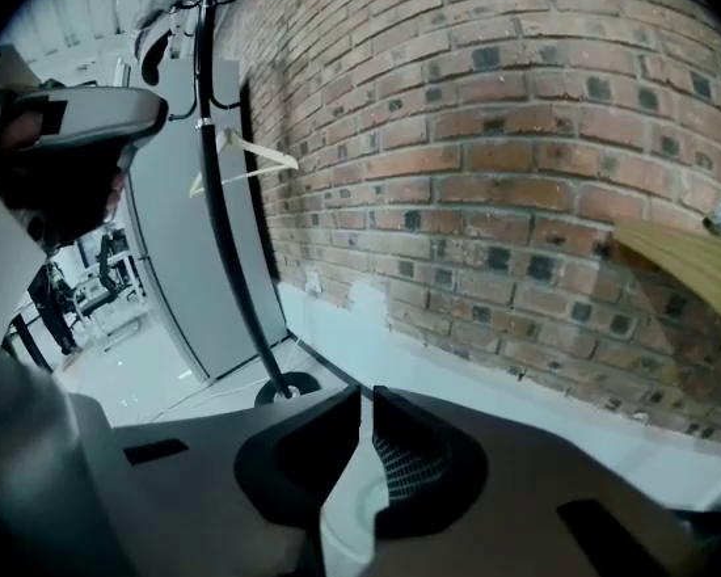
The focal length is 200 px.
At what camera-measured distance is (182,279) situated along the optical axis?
2.203 feet

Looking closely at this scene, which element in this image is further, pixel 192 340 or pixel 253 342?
pixel 192 340

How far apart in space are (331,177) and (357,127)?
0.521 feet

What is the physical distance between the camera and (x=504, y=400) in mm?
375

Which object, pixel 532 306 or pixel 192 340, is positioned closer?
pixel 532 306

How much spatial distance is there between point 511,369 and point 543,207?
13.15 inches

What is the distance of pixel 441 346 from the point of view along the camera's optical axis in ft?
1.557

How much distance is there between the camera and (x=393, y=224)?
44.0 cm

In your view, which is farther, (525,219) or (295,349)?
(295,349)

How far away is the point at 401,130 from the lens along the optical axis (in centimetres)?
33.3

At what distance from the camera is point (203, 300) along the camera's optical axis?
0.750 metres

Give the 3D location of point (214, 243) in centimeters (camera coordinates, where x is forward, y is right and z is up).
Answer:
(73.8, -63.1, 19.4)

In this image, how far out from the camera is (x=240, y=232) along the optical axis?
0.832 metres

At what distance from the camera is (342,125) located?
41.8 centimetres

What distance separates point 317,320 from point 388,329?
38.3 centimetres

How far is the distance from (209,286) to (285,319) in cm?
46.5

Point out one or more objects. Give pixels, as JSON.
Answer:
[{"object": "bin", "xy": [408, 459]}]

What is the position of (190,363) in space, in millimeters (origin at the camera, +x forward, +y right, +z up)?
(733, -794, -350)
